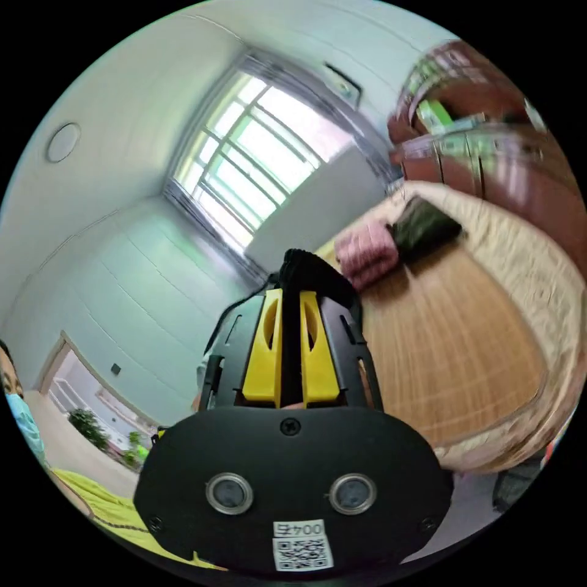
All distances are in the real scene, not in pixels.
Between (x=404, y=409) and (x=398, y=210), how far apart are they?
126.5 centimetres

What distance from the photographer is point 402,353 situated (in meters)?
0.451

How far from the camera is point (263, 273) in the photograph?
3.281 meters

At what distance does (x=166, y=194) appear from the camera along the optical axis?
263.3 cm

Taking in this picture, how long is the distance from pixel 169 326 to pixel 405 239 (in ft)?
9.206

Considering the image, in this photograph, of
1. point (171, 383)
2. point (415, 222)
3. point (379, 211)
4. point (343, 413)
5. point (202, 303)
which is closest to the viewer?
point (343, 413)

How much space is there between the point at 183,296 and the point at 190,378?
126.4 cm

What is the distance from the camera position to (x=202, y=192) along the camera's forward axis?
2771 millimetres

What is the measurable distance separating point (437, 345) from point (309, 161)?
8.888ft

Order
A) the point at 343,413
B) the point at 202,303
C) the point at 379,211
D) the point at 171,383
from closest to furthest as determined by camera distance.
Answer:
1. the point at 343,413
2. the point at 379,211
3. the point at 171,383
4. the point at 202,303

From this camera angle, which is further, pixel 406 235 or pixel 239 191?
pixel 239 191

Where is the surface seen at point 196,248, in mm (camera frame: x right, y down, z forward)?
(-1850, -945, 2898)

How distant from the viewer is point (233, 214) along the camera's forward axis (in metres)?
2.882

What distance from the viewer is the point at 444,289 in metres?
0.460

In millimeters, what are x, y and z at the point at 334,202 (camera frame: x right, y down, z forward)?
(600, -1372, 2190)

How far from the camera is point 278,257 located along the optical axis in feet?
9.966

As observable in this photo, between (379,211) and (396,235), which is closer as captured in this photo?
(396,235)

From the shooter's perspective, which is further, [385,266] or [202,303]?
[202,303]

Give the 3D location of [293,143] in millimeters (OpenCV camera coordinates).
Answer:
(12, -2280, 1917)

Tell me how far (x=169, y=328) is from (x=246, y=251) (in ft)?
6.413

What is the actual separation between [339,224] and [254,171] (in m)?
1.678

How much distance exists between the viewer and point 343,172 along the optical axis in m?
1.897

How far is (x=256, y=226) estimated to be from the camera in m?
2.976
